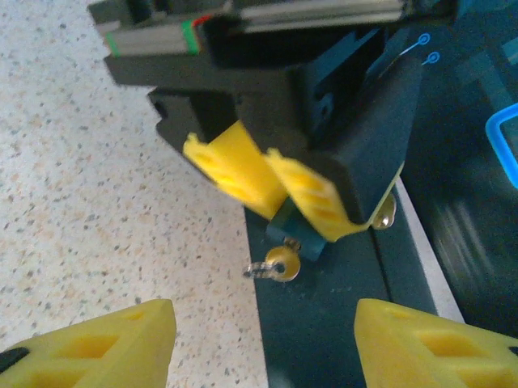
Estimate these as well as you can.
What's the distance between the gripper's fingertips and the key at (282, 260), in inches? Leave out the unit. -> 1.3
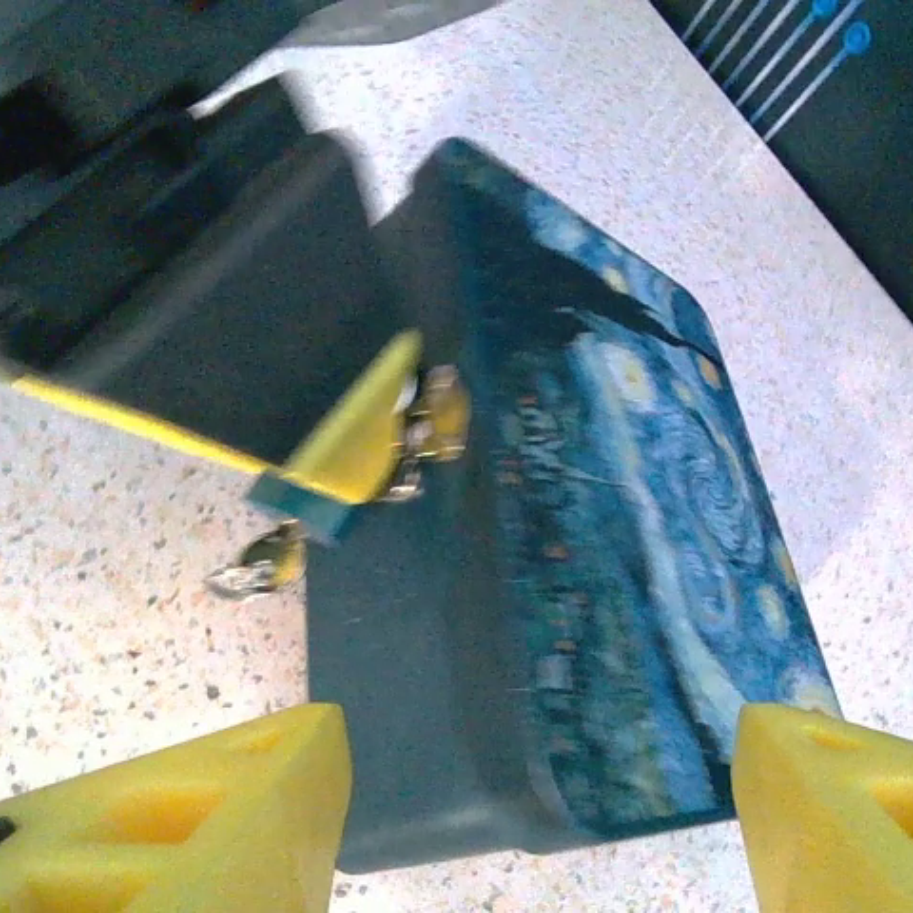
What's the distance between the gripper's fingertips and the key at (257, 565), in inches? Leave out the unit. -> 3.4
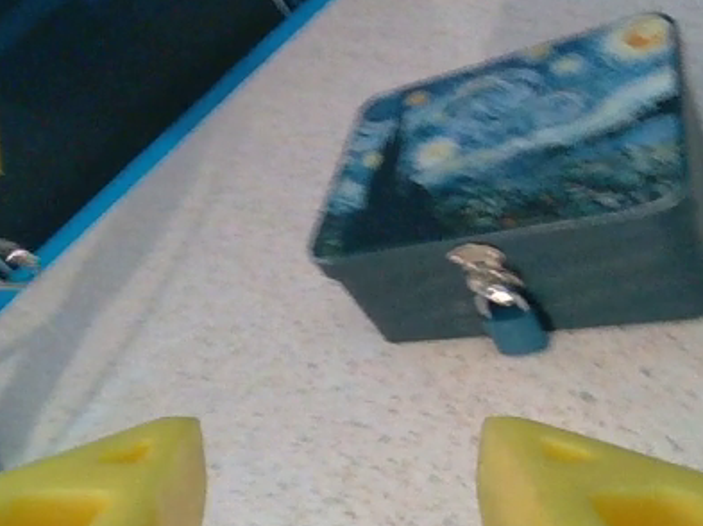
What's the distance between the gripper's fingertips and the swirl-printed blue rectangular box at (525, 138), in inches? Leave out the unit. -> 9.8
